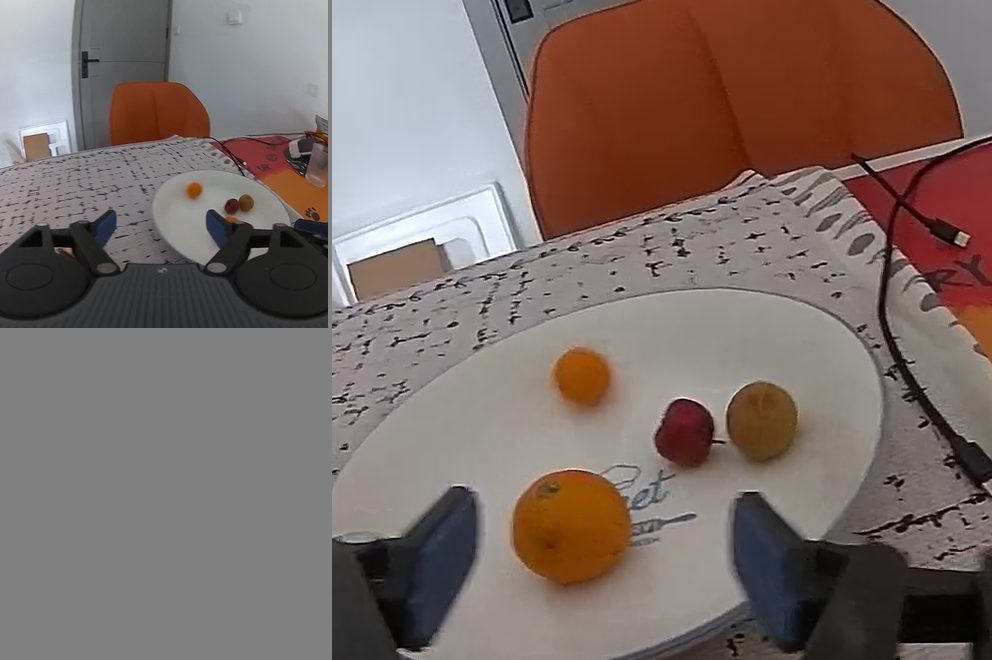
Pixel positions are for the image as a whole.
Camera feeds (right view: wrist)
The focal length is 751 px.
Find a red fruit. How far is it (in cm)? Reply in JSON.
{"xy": [685, 431], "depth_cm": 27.1}
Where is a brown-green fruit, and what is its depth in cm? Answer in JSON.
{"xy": [763, 418], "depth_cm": 25.6}
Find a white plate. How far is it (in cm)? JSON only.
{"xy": [821, 356], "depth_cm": 26.9}
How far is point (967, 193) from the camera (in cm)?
44.6
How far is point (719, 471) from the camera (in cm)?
26.9
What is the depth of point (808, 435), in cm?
25.3
